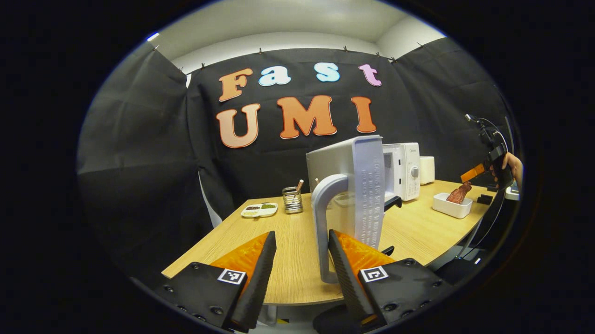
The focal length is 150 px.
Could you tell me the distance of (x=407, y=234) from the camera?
26.0 centimetres

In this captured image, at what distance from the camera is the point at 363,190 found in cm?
12.0

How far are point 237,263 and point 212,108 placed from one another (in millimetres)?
1091

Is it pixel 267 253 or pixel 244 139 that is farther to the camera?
pixel 244 139

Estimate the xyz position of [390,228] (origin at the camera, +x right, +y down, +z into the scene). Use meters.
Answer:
(0.251, 0.188, 0.311)

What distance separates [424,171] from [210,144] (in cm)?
134.2

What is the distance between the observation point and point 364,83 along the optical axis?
35.91 inches

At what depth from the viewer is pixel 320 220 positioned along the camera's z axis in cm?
13.0

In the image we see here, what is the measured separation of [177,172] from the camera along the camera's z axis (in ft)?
2.266

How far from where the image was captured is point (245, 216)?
57.2 centimetres

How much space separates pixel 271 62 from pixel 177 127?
87.6cm

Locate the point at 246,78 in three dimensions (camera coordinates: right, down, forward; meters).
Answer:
(-0.365, -0.726, 0.858)

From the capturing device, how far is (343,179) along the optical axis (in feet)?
0.430

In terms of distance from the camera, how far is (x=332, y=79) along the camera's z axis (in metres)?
0.904

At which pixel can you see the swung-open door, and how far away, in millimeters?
(360, 186), 119 millimeters

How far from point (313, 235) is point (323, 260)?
0.915 feet

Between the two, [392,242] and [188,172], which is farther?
[188,172]

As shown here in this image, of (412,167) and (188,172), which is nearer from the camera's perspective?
(412,167)
